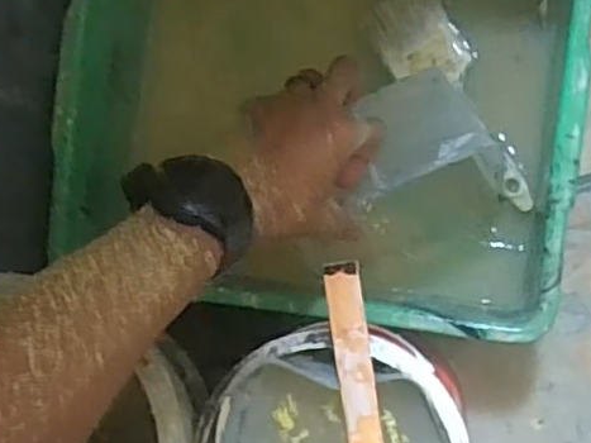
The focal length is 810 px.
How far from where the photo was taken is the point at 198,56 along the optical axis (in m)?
0.75

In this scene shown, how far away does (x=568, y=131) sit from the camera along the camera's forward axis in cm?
56.1

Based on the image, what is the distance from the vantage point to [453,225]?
68.1cm

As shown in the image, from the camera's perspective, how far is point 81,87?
66.3 cm

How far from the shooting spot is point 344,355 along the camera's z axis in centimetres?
50.9

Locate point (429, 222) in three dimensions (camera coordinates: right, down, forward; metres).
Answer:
(0.116, 0.001, 0.688)

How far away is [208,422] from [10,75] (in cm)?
31.6

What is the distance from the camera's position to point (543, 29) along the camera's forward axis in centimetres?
66.0

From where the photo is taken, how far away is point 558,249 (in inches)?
22.03

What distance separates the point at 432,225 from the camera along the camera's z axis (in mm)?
687

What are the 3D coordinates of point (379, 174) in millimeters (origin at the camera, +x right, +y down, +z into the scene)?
(59, -32, 561)

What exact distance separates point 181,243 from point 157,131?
351 millimetres

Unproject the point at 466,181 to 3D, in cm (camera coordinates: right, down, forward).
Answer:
(14.5, -3.3, 67.6)

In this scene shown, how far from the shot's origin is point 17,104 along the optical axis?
67.0 cm

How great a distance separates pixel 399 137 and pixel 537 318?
162mm

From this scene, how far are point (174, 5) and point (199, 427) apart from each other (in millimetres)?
371
